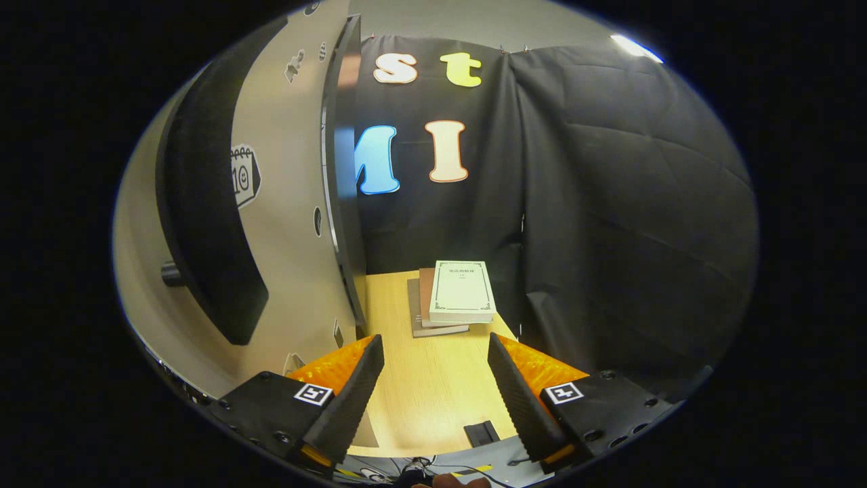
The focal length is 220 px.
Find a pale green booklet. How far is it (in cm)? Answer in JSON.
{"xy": [462, 295], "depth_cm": 55.6}
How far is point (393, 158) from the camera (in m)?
0.744
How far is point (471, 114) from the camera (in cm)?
75.2
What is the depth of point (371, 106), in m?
0.625
